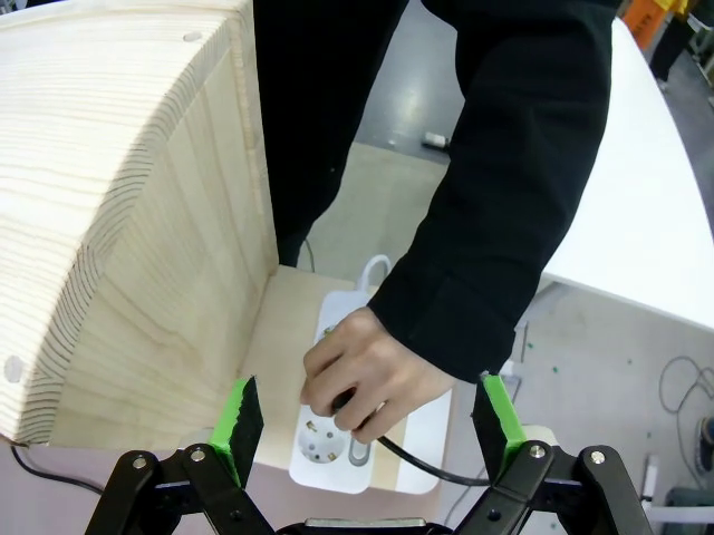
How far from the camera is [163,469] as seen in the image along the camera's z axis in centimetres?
9.1

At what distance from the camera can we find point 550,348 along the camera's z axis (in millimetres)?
1437

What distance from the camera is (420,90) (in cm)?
193.2

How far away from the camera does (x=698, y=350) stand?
5.052 ft

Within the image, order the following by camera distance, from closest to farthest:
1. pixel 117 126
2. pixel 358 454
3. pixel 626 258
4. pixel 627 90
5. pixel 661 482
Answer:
pixel 117 126 → pixel 358 454 → pixel 626 258 → pixel 627 90 → pixel 661 482

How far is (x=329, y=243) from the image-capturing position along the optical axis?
150.1 centimetres

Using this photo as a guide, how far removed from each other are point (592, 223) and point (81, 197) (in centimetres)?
68.5

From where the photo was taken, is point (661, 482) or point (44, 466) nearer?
point (44, 466)

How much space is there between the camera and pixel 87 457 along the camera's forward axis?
0.351 meters

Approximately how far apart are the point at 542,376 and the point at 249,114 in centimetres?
147.6

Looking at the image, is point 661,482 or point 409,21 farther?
point 409,21

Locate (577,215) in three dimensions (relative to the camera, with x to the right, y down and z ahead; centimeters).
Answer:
(35.9, -10.0, 59.2)

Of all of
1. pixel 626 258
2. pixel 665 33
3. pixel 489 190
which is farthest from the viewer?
pixel 665 33

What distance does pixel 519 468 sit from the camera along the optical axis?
8.6 centimetres

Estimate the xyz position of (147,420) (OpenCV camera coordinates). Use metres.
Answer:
(-0.108, 0.074, 0.179)

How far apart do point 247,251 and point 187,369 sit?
0.108 meters

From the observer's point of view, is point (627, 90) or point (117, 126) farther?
point (627, 90)

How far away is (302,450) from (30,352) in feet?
0.862

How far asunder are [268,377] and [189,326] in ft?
0.565

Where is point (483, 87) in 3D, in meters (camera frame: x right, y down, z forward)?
(0.079, -0.120, 0.229)

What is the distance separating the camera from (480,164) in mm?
235

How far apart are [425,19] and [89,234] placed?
2776 mm

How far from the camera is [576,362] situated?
1.426 meters
